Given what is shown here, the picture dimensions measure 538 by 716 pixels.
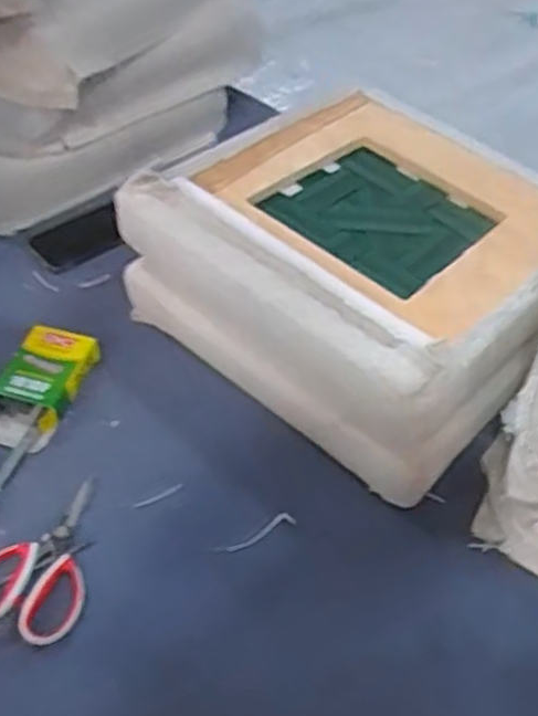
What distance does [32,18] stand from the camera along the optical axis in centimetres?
107.0

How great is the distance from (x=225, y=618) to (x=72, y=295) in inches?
21.13

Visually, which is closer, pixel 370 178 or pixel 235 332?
pixel 235 332

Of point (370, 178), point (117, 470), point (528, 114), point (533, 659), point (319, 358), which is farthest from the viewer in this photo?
point (528, 114)

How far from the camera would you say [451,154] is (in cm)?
107.5

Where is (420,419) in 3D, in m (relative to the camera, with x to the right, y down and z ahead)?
(0.150, 0.061, 0.777)

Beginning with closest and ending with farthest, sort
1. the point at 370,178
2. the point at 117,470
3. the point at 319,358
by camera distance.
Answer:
the point at 319,358, the point at 117,470, the point at 370,178

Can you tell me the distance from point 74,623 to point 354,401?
1.150ft

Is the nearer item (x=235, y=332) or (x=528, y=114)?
(x=235, y=332)

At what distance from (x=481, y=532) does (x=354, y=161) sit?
51.0cm

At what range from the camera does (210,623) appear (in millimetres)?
737

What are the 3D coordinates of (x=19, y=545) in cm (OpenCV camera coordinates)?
(-25.0, 19.0, 81.4)

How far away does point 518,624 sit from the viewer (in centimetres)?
73.3

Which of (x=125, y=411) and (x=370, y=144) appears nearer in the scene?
(x=125, y=411)

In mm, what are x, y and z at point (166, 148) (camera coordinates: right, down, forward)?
(-152, -314, 1290)

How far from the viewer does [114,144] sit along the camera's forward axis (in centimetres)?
123.3

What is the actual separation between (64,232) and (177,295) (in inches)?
12.59

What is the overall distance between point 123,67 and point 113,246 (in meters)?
0.259

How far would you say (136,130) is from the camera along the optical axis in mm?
1251

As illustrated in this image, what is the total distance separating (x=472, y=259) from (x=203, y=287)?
0.306 meters

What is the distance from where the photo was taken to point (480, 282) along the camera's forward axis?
0.896 m

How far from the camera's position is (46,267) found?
1138mm

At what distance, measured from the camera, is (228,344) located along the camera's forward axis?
940 mm
